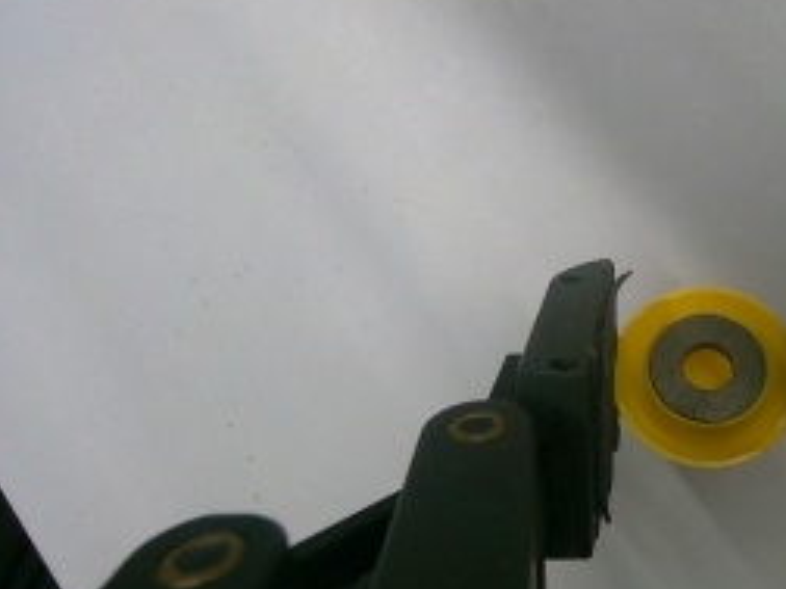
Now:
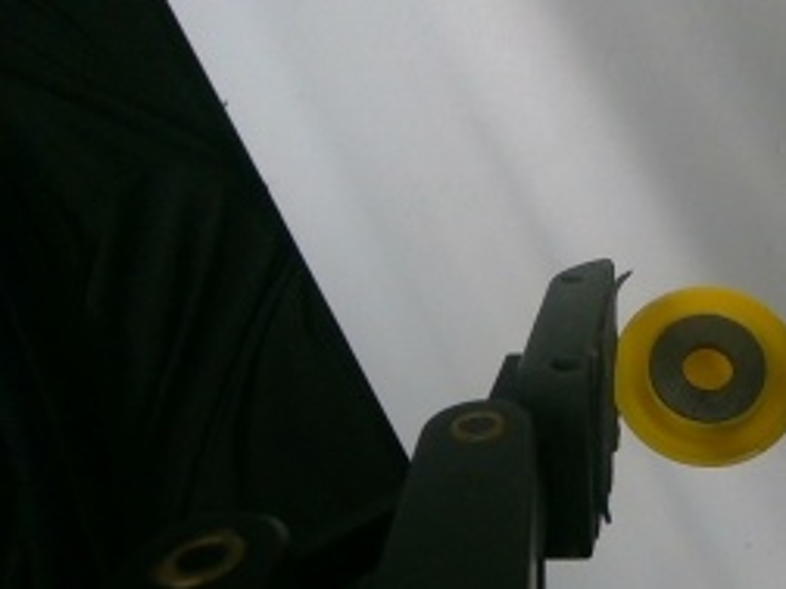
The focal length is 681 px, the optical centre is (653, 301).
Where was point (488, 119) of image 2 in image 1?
[312, 140]
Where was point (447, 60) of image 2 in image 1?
[230, 57]
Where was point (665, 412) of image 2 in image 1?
moved
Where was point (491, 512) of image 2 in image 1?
on the gripper
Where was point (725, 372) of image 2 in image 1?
moved
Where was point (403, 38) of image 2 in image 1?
[151, 37]
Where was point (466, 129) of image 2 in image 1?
[274, 163]
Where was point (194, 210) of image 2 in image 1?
out of view
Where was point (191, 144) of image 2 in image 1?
out of view
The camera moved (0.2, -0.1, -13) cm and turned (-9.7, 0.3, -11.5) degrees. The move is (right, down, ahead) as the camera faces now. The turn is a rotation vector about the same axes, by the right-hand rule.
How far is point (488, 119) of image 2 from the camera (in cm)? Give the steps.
In image 1: (312, 140)
Lens distortion: small
Corrected for the turn = (312, 140) rotated by (9.7, -0.3, 11.5) degrees = (338, -60)
Parallax in y = -60 − 119 = -179 px
Pixels from centre = -60 − 301 = -361 px
Depth = (focal length × move down − pixels from centre × move ahead) ÷ parallax = (681 × (-0.1) − (-361) × (-13)) ÷ (-179) = (-68.1 − 4693) ÷ (-179) = -4761.1 ÷ (-179) = 26.6 cm
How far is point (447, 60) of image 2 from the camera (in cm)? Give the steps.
In image 1: (230, 57)
Lens distortion: small
Corrected for the turn = (230, 57) rotated by (9.7, -0.3, 11.5) degrees = (261, -174)
Parallax in y = -174 − 60 = -234 px
Pixels from centre = -174 − 301 = -475 px
Depth = (focal length × move down − pixels from centre × move ahead) ÷ parallax = (681 × (-0.1) − (-475) × (-13)) ÷ (-234) = (-68.1 − 6175) ÷ (-234) = -6243.1 ÷ (-234) = 26.7 cm
